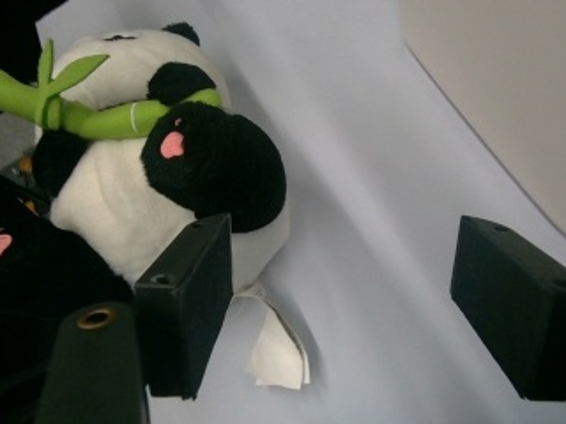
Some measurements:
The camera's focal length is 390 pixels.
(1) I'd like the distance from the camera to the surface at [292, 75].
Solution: I'd estimate 34.6 cm.
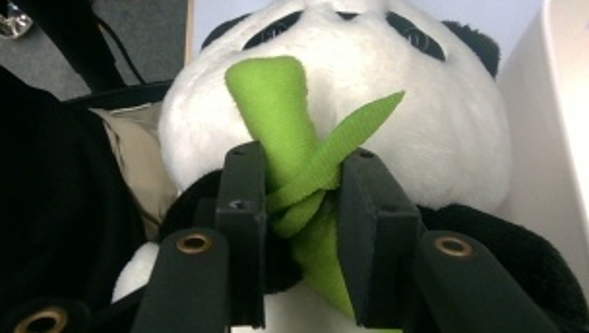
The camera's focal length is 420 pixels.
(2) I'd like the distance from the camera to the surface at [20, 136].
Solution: I'd estimate 36.4 cm.
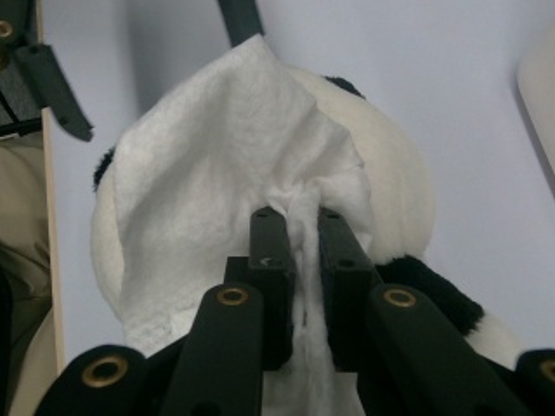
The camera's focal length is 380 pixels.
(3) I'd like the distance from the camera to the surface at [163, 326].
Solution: I'd estimate 10.3 cm.
